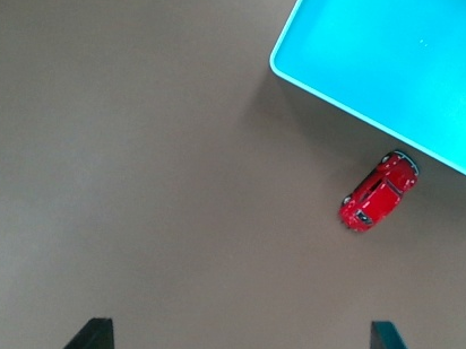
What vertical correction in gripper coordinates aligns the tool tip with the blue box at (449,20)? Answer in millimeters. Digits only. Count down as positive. -183
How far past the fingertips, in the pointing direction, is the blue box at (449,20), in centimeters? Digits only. 31.1
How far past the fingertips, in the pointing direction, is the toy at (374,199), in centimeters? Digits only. 26.3
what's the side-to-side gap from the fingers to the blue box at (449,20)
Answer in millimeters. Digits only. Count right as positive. 195
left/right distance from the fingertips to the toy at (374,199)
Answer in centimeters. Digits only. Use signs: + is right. 11.0
